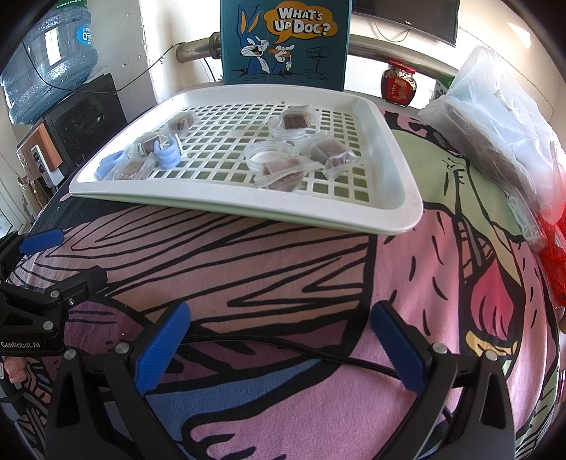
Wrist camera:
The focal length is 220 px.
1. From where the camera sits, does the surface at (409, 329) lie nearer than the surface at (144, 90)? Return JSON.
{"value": true}
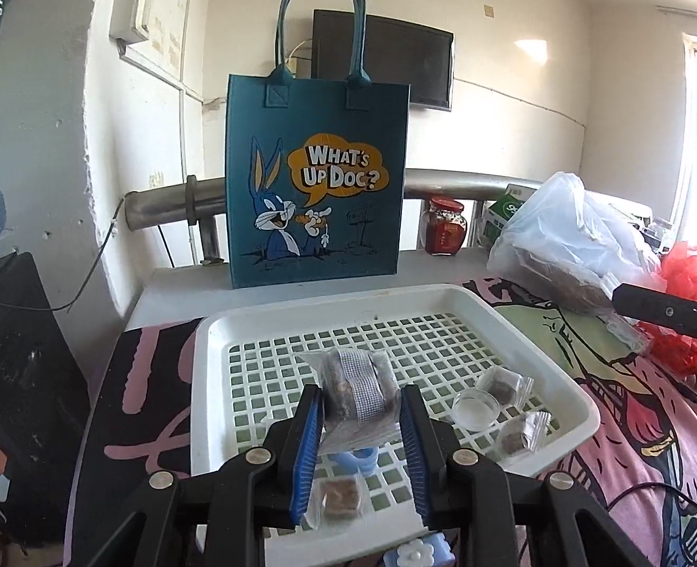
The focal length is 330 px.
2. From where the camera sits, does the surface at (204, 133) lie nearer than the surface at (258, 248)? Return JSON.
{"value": false}
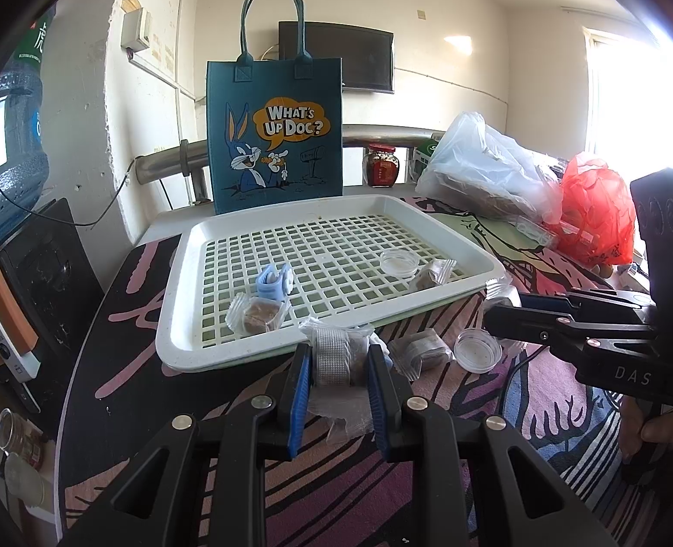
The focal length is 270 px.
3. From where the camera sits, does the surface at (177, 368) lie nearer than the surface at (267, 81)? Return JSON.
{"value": true}
